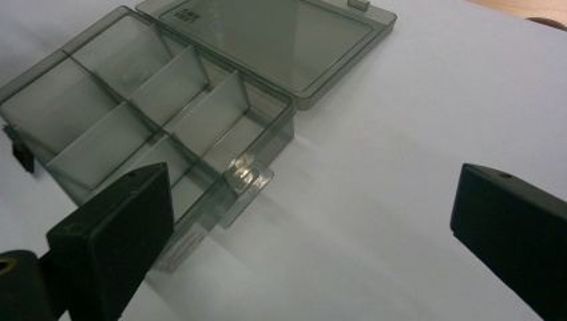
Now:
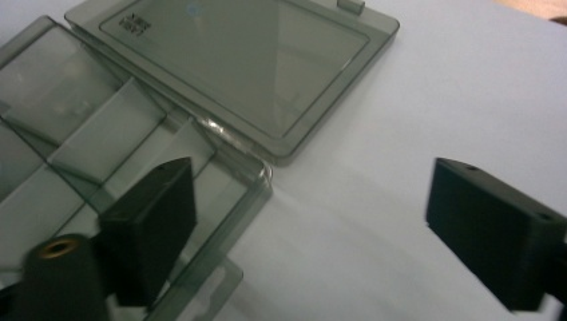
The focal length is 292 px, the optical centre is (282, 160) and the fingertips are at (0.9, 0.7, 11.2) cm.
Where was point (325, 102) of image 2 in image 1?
[336, 70]
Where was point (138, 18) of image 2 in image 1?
[189, 11]
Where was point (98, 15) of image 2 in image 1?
[159, 8]
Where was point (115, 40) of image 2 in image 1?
[172, 25]
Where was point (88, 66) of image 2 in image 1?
[153, 41]
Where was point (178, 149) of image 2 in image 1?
[218, 103]
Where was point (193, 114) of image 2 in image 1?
[236, 68]
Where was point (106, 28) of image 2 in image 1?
[164, 18]
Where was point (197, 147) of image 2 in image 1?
[234, 102]
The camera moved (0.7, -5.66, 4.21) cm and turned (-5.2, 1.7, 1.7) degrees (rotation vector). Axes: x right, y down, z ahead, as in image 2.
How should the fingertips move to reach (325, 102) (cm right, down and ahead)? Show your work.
In image 1: (336, 70)
Lens distortion: small
With the camera's turn undone = (336, 70) rotated by (5.2, -1.7, -1.7) degrees = (326, 39)
Disparity in y = 39 − 102 = -63 px
Pixels from centre = 39 − 160 = -121 px
Depth = (focal length × move down − pixels from centre × move ahead) / disparity = (292 × (-5.66) − (-121) × 4.21) / (-63) = (-1652.72 − (-509.41)) / (-63) = -1143.31 / (-63) = 18.1 cm
Right of the camera = (x − centre x) × depth / focal length = (325 − 282) × 18.1 / 292 = 2.7 cm
Down from the camera = (y − centre y) × depth / focal length = (102 − 160) × 18.1 / 292 = -3.6 cm
From the fingertips = (right, down, depth) − fingertips = (2.7, -3.6, 18.1) − (0.9, 0.7, 11.2) = (1.8, -4.3, 6.9) cm
Between the fingers? no
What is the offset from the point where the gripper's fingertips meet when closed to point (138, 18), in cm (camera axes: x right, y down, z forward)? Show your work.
In image 1: (189, 11)
Lens distortion: small
With the camera's turn undone = (189, 11) rotated by (5.2, -1.7, -1.7) degrees = (169, -23)
Disparity in y = -23 − 18 = -41 px
Pixels from centre = -23 − 160 = -183 px
Depth = (focal length × move down − pixels from centre × move ahead) / disparity = (292 × (-5.66) − (-183) × 4.21) / (-41) = (-1652.72 − (-770.43)) / (-41) = -882.29 / (-41) = 21.5 cm
Right of the camera ≈ -10.8 cm
Down from the camera ≈ -10.6 cm
From the fingertips = (right, down, depth) − fingertips = (-10.8, -10.6, 21.5) − (0.9, 0.7, 11.2) = (-11.7, -11.3, 10.3) cm
Between the fingers? no
